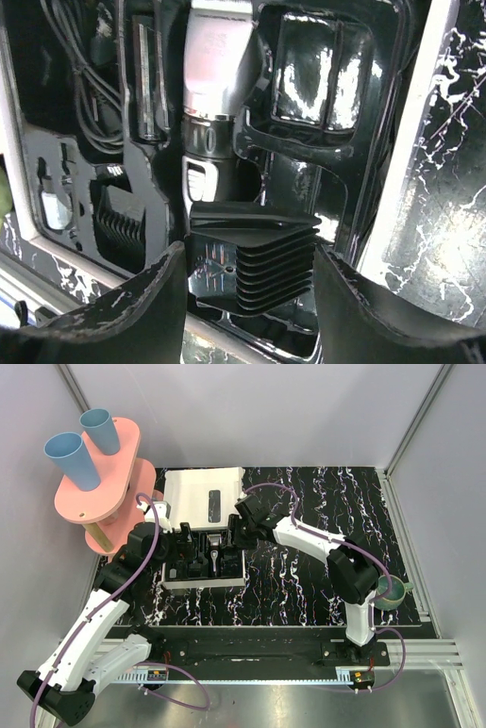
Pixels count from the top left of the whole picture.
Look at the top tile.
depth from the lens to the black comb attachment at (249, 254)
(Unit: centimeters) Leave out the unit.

12.9

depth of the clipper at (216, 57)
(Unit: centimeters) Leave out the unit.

18.0

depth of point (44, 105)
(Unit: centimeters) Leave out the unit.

27.4

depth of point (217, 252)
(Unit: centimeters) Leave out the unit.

13.6

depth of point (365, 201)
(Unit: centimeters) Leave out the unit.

15.7

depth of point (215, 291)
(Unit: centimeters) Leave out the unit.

14.1

